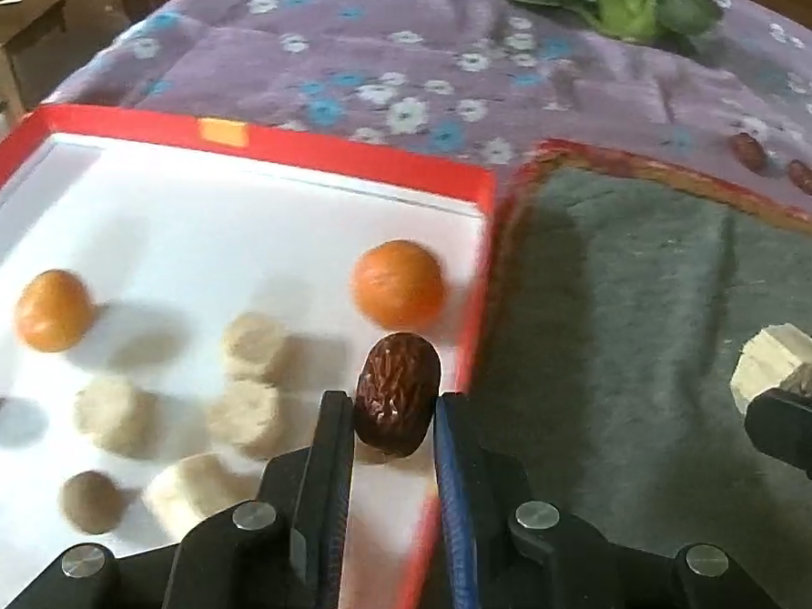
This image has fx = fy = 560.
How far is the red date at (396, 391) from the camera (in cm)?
12.6
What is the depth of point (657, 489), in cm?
17.9
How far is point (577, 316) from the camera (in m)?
0.228
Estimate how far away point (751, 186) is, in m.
0.302
